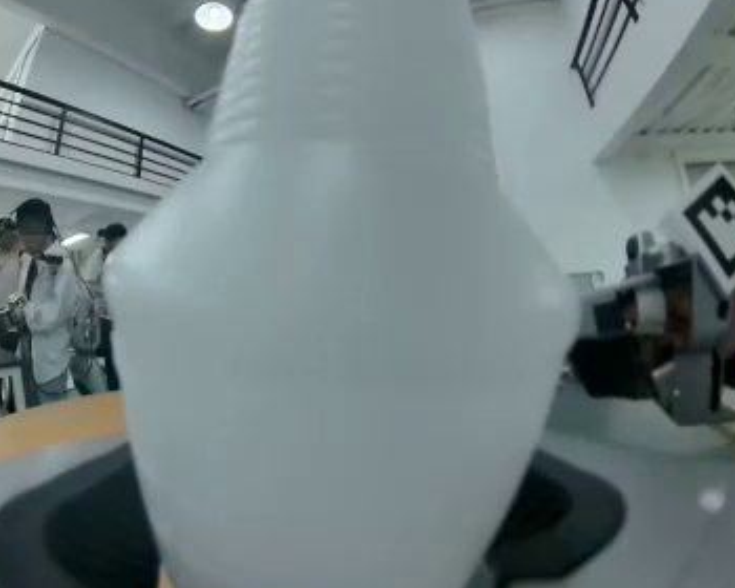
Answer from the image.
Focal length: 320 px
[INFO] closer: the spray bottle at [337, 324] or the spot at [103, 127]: the spray bottle at [337, 324]
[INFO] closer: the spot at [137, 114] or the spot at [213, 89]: the spot at [137, 114]
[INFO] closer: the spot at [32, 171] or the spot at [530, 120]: the spot at [32, 171]
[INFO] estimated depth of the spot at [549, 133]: 275 centimetres
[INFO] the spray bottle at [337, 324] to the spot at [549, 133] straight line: 358 centimetres
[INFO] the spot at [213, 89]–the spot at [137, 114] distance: 112 centimetres
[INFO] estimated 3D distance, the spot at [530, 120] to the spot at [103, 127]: 457 centimetres
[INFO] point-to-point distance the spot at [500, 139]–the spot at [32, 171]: 453 centimetres
